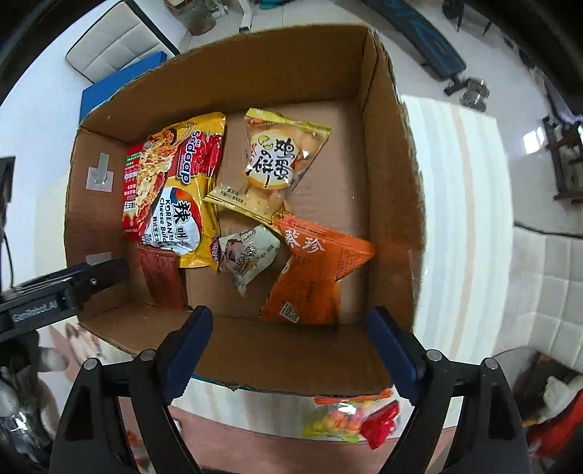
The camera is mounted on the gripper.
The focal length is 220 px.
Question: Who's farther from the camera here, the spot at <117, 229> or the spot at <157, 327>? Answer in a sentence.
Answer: Comparing the spot at <157, 327> and the spot at <117, 229>, the more distant object is the spot at <117, 229>.

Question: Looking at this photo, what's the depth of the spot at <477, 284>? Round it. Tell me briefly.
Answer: The spot at <477, 284> is at a depth of 8 inches.

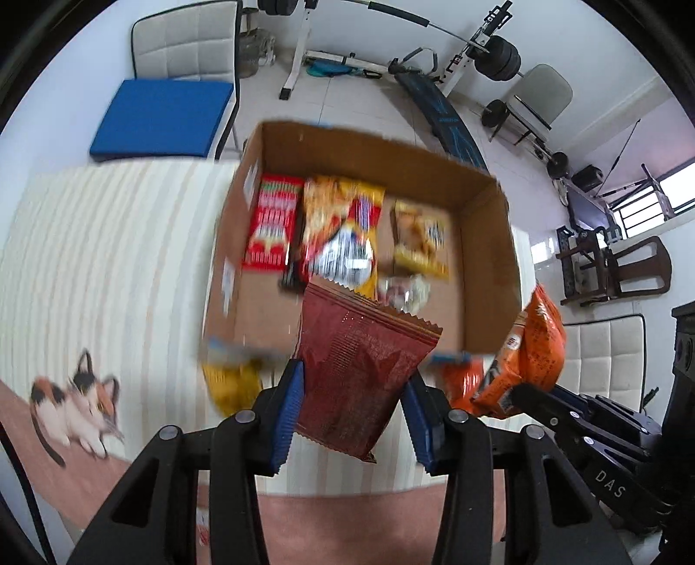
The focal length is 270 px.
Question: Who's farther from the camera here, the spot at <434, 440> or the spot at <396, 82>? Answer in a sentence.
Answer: Comparing the spot at <396, 82> and the spot at <434, 440>, the more distant object is the spot at <396, 82>.

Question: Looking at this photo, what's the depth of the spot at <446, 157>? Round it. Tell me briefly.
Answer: The spot at <446, 157> is at a depth of 12 inches.

